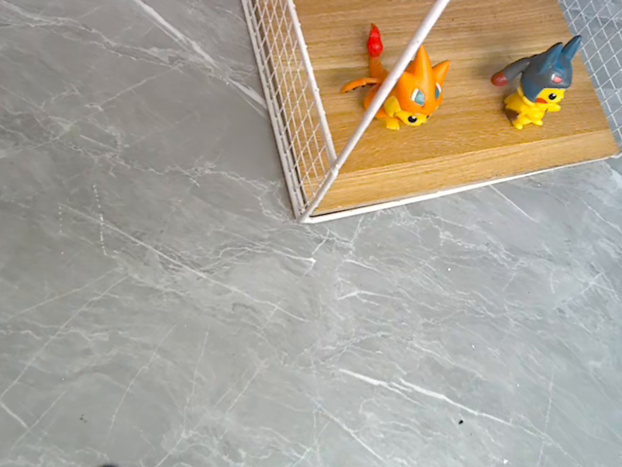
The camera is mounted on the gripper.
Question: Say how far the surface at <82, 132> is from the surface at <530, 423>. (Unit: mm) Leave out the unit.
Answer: 339

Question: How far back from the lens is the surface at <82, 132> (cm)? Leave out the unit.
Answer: 33.4

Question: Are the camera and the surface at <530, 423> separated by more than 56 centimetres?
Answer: no

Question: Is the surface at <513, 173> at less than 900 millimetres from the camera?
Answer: yes

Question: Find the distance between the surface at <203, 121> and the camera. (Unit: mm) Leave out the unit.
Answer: 354

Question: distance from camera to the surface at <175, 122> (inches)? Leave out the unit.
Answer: 13.7

